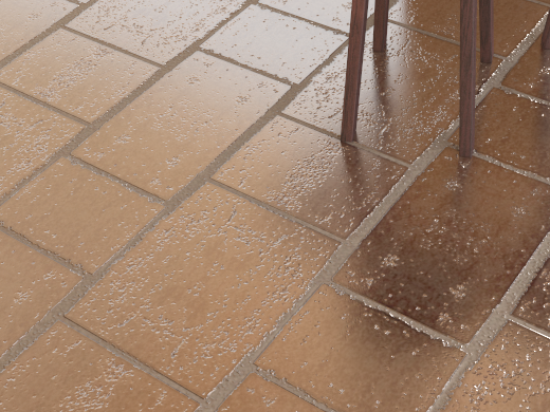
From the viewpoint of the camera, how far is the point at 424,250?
212 cm

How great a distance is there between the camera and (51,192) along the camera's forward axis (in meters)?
2.36

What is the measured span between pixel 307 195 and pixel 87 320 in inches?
23.7

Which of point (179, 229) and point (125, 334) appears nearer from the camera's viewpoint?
point (125, 334)

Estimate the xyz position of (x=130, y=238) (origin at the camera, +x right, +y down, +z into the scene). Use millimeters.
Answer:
(-341, 76, 2223)

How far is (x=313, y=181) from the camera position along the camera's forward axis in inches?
91.0

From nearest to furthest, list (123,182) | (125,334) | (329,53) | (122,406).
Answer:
(122,406)
(125,334)
(123,182)
(329,53)

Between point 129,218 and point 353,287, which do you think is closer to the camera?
point 353,287

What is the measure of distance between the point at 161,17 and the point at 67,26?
0.95 feet

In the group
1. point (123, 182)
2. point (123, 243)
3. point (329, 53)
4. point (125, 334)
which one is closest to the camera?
point (125, 334)

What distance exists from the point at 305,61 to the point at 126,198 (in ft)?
2.26

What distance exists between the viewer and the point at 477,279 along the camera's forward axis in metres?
2.05

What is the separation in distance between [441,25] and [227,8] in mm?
653

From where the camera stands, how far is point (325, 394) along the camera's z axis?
1865 millimetres

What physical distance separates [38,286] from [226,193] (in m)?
0.50

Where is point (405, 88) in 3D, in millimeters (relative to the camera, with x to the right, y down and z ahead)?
(355, -319, 2544)

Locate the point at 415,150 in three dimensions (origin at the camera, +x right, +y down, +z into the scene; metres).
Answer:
(0.35, -0.14, 2.36)

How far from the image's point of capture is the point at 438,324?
1.97m

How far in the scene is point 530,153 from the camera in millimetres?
2319

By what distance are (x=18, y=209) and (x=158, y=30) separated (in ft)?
2.61

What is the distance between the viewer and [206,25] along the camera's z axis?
283 cm

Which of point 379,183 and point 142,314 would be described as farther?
point 379,183

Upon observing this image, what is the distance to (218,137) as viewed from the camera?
2.46 m
